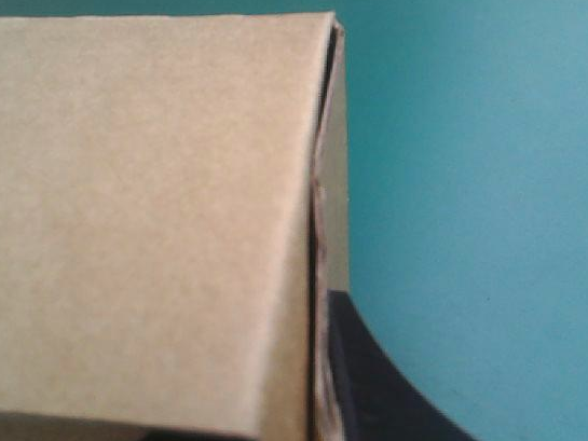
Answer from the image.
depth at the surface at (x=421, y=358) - 9.3 inches
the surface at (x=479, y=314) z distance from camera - 9.5 inches
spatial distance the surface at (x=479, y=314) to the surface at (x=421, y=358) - 1.3 inches
